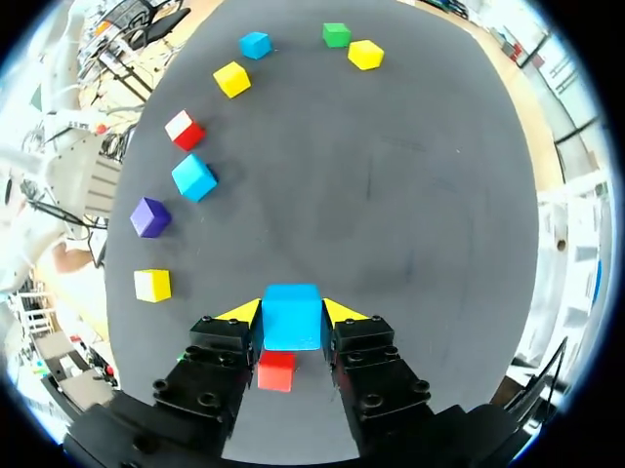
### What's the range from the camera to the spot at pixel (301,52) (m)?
Estimated at 0.204 meters.

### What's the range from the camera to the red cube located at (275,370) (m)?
Roughly 0.145 meters from the viewpoint.

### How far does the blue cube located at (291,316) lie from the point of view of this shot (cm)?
10.4 centimeters or so.

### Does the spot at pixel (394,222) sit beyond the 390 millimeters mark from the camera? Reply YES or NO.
NO

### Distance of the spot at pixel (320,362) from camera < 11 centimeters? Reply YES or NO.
NO

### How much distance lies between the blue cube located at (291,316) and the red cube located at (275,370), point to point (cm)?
~8.7 centimeters

